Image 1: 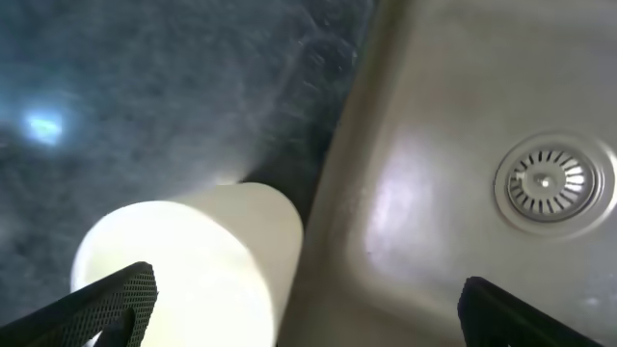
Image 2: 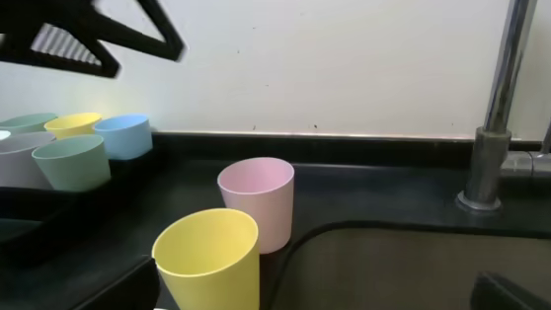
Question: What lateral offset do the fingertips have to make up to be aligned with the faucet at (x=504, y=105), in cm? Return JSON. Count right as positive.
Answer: {"right_cm": 20.4}

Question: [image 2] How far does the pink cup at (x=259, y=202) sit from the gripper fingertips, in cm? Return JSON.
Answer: {"estimate_cm": 20.6}

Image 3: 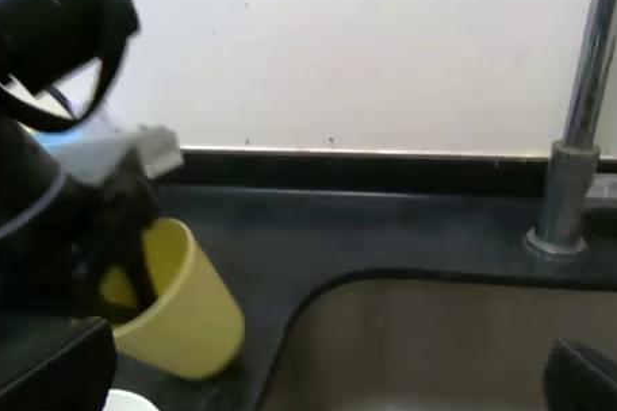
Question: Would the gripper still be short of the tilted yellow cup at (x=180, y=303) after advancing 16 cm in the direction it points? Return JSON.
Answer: {"estimate": false}

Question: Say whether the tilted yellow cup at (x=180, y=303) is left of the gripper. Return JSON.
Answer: {"estimate": true}

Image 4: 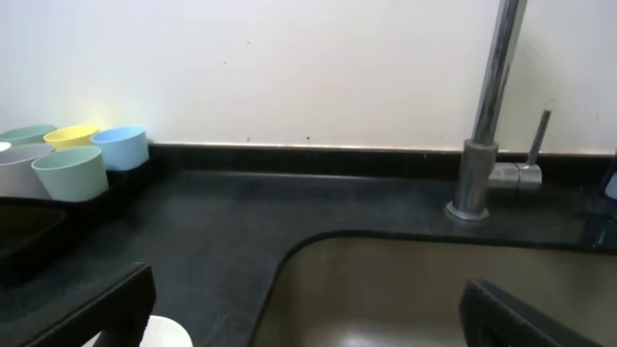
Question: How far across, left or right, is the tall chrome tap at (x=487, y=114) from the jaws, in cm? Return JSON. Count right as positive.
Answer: {"right_cm": 20.0}

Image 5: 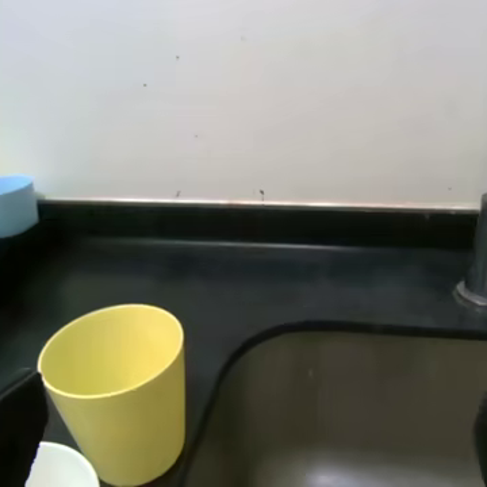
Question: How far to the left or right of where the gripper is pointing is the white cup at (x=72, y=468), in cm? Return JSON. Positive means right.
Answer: {"right_cm": -10.9}

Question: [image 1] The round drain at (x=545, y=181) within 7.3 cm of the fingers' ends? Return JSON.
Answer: {"estimate": false}

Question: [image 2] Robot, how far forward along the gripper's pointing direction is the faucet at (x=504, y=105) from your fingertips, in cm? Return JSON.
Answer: {"estimate_cm": 27.7}

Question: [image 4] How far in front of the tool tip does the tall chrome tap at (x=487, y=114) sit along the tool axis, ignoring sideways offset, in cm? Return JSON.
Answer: {"estimate_cm": 27.9}

